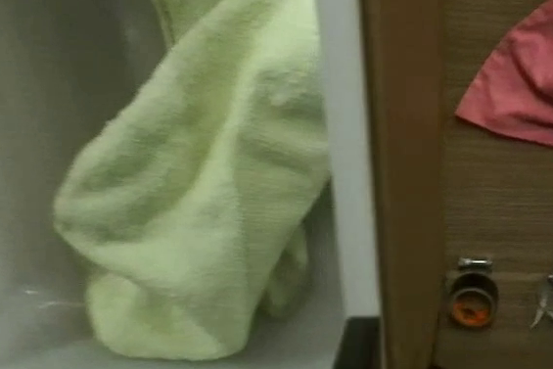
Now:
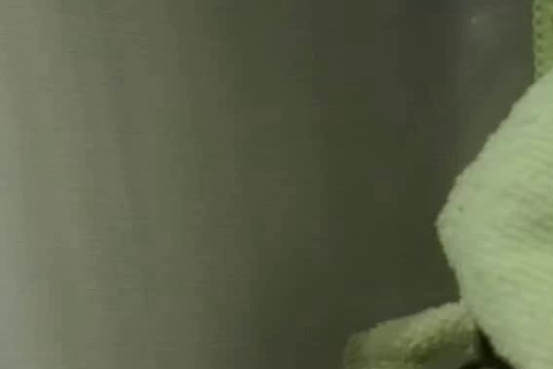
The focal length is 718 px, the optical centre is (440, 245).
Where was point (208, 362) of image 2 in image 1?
[50, 167]
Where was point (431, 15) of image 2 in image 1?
[113, 18]
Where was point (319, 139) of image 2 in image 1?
[78, 69]
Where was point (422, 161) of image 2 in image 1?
[123, 81]
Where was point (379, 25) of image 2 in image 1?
[93, 22]
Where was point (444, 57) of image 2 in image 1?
[123, 36]
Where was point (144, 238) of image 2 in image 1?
[12, 109]
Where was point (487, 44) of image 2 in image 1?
[140, 32]
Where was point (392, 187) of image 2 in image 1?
[113, 92]
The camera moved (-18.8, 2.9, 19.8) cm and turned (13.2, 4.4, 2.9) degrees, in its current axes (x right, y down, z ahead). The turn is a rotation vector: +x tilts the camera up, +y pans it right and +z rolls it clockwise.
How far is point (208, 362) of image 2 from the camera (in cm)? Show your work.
In image 1: (50, 167)
Lens distortion: small
With the camera's turn undone = (50, 167) rotated by (-13.2, -4.4, -2.9) degrees = (-26, 356)
Parallax in x = -26 - 208 = -234 px
Pixels from centre = -26 - 440 = -466 px
Depth = (focal length × move right - pixels from centre × move ahead) / parallax = (718 × (-18.8) - (-466) × 19.8) / (-234) = (-13498.4 - (-9226.8)) / (-234) = -4271.6 / (-234) = 18.3 cm
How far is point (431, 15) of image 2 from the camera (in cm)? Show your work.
In image 1: (113, 18)
Lens distortion: small
With the camera's turn undone = (113, 18) rotated by (-13.2, -4.4, -2.9) degrees = (52, 203)
Parallax in x = 52 - 431 = -379 px
Pixels from centre = 52 - 440 = -388 px
Depth = (focal length × move right - pixels from centre × move ahead) / parallax = (718 × (-18.8) - (-388) × 19.8) / (-379) = (-13498.4 - (-7682.4)) / (-379) = -5816 / (-379) = 15.3 cm
